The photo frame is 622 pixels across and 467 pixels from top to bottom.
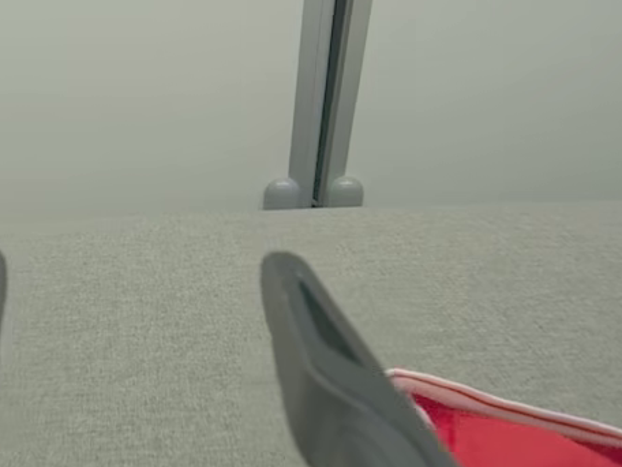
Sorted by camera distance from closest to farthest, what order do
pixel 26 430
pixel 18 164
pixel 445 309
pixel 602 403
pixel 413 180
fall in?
pixel 26 430, pixel 602 403, pixel 445 309, pixel 18 164, pixel 413 180

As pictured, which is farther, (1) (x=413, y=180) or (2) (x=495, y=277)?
(1) (x=413, y=180)

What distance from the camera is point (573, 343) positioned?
34.0 cm

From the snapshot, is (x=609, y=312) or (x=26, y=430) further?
(x=609, y=312)

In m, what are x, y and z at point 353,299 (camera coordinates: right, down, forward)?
(0.020, 0.033, 0.357)

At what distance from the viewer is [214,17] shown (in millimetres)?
662

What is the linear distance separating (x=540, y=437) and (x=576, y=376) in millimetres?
92

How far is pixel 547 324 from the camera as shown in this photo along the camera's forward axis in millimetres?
352

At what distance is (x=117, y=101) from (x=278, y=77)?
6.74 inches

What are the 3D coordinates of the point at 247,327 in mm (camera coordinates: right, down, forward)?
(-31, 45, 328)

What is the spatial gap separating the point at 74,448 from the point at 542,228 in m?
0.316

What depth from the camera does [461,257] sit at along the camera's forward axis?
40.8 centimetres

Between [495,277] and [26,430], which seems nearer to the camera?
[26,430]

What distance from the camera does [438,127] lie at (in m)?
0.776

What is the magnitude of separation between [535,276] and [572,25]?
1.447 feet

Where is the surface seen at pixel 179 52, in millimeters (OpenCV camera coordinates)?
(-133, -188, 672)

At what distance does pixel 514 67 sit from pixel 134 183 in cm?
41.9

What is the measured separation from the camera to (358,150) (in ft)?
2.545

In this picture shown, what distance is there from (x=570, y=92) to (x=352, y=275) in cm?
50.0

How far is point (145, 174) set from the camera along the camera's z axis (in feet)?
2.406

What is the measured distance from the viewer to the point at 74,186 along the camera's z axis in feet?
2.375

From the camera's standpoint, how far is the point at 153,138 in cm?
71.3

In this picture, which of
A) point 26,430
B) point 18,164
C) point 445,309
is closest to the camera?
point 26,430
